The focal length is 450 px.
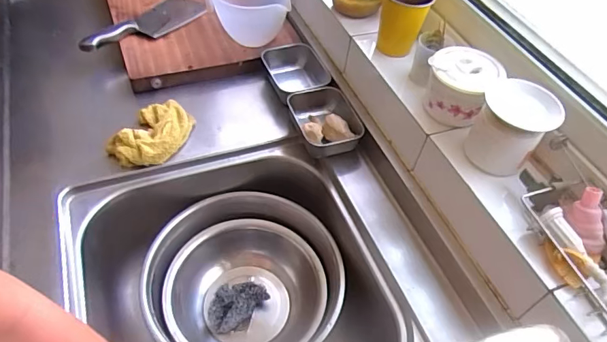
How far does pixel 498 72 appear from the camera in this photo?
24.13 inches

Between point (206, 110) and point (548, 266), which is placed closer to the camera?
point (548, 266)

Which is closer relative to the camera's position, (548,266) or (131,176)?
(548,266)

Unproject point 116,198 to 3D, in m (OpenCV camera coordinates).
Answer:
(-0.292, 0.043, 0.705)

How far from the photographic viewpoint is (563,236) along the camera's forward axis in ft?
1.644

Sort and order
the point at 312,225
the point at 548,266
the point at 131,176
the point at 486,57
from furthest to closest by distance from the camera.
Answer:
1. the point at 312,225
2. the point at 131,176
3. the point at 486,57
4. the point at 548,266

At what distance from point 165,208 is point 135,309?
179 millimetres

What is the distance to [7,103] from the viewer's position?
2.531 feet

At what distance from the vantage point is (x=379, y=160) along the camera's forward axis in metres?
0.749

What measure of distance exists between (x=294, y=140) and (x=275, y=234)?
0.171 meters

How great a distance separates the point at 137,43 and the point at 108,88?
0.343 ft

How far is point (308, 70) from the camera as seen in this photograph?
0.900 m

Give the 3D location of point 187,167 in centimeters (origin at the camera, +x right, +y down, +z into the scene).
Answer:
(-19.2, -0.5, 74.7)

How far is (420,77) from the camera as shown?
70.1 centimetres

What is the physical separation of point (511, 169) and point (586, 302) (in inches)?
7.00

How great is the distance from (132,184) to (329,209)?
12.66 inches

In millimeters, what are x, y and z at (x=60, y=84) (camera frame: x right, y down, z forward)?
(-472, -167, 878)

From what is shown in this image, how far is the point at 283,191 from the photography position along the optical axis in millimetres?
807

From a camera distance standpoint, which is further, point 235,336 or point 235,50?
point 235,50

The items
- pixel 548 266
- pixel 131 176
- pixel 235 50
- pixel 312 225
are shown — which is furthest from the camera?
pixel 235 50

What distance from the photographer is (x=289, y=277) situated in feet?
2.605

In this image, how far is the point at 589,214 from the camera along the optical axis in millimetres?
510

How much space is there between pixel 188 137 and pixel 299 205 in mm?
223
